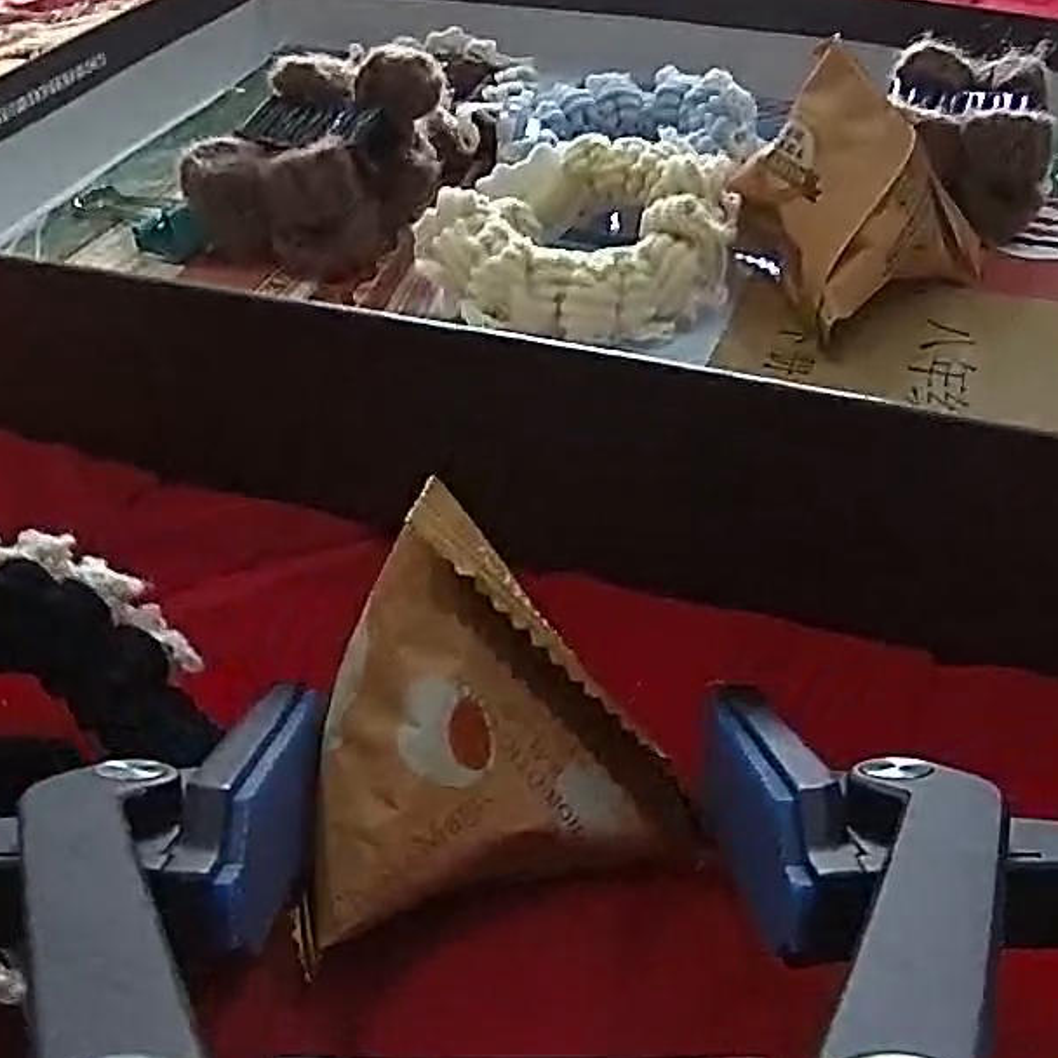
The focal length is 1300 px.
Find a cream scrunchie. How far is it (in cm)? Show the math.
Position in the image: (481, 246)
Opposite edges: (417, 223), (727, 251)
Size in the image = √((727 − 417)² + (251 − 223)²) = 311 px
True size ≈ 6.3 cm
Depth = focal length × true size ÷ size in the image = 1300 × 6.3 ÷ 311 = 26.3 cm
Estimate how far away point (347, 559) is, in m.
0.212
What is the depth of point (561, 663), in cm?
13.2
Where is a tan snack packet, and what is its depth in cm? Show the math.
Position in the image: (470, 749)
Opposite edges: (406, 523), (500, 882)
Size in the image = √((500 − 406)² + (882 − 523)²) = 371 px
True size ≈ 4.0 cm
Depth = focal length × true size ÷ size in the image = 1300 × 4.0 ÷ 371 = 14.0 cm
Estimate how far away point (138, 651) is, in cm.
16.1
